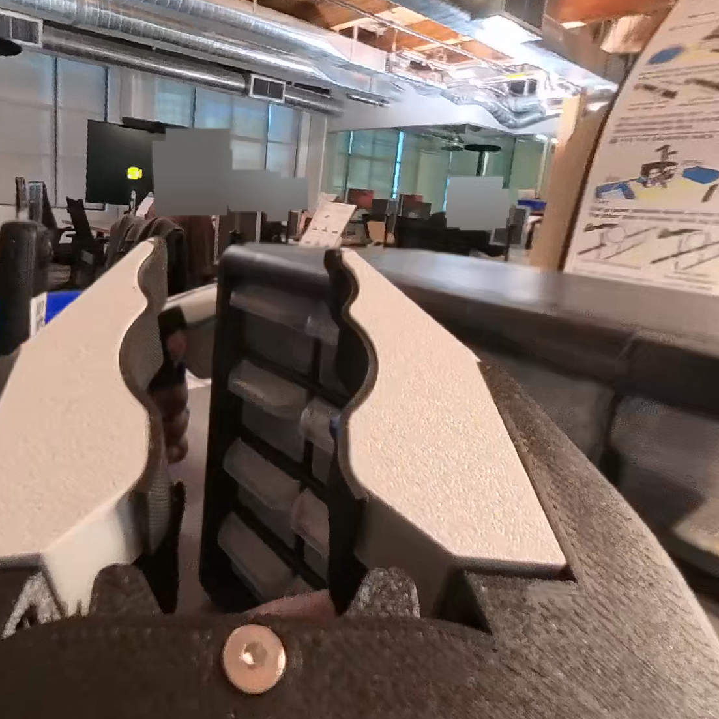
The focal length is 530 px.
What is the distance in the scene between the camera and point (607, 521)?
80 mm

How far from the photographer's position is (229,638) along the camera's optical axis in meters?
0.05

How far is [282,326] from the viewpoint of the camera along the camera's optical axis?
9.93 inches

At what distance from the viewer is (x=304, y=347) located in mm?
243

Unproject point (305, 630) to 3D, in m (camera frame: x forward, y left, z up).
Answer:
(0.056, 0.007, -0.027)

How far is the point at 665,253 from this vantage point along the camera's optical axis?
53.7cm

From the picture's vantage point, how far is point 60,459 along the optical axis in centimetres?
6.9

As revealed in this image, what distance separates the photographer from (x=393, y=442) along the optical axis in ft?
0.27

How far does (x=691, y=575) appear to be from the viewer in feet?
0.51

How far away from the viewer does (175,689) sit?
5.0cm
